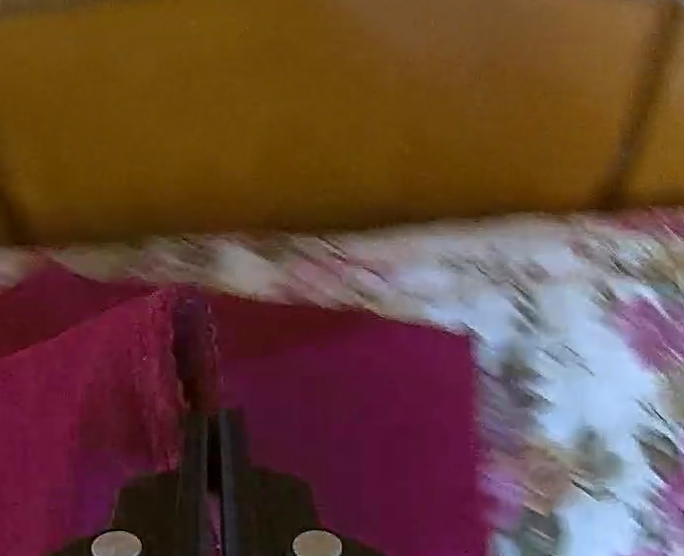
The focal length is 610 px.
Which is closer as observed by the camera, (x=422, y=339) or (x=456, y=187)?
(x=422, y=339)

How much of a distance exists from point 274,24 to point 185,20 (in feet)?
0.114

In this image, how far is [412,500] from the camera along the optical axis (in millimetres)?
194

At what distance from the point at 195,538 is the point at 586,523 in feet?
0.544

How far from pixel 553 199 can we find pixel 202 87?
194 millimetres

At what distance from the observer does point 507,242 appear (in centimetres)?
28.7

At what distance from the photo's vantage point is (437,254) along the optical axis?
11.01 inches

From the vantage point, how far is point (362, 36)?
0.773 feet

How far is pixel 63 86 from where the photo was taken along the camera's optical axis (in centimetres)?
22.6

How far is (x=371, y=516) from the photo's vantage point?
188 millimetres

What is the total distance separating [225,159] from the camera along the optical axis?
272 mm

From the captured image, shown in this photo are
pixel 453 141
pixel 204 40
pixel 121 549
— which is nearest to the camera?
pixel 121 549

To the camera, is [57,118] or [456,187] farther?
[456,187]

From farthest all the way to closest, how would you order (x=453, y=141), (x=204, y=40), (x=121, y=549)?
(x=453, y=141)
(x=204, y=40)
(x=121, y=549)

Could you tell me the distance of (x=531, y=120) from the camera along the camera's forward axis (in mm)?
280

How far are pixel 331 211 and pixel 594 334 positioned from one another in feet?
0.457

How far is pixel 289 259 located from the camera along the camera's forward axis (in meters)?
0.280

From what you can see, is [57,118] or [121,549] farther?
[57,118]

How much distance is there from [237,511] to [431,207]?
240 millimetres

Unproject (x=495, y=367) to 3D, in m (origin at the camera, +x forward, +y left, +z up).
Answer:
(0.236, -0.061, -0.034)

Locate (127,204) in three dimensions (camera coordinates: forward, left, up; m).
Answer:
(0.279, 0.101, 0.036)

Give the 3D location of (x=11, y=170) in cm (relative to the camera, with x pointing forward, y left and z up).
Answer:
(25.1, 15.0, 5.1)

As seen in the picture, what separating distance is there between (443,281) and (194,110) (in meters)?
0.129
